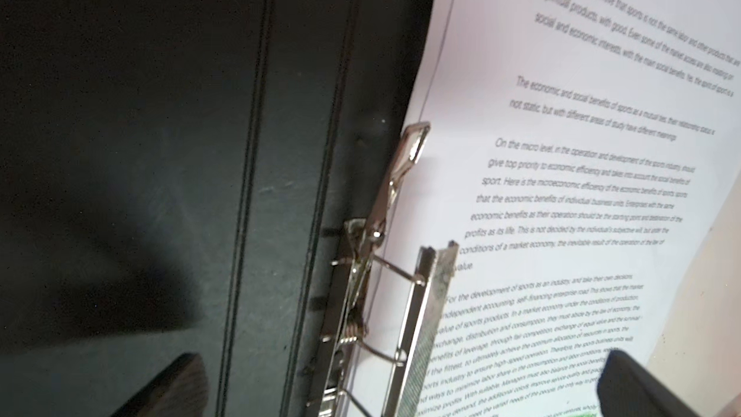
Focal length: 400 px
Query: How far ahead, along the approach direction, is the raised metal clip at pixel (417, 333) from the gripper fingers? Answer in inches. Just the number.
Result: 0.6
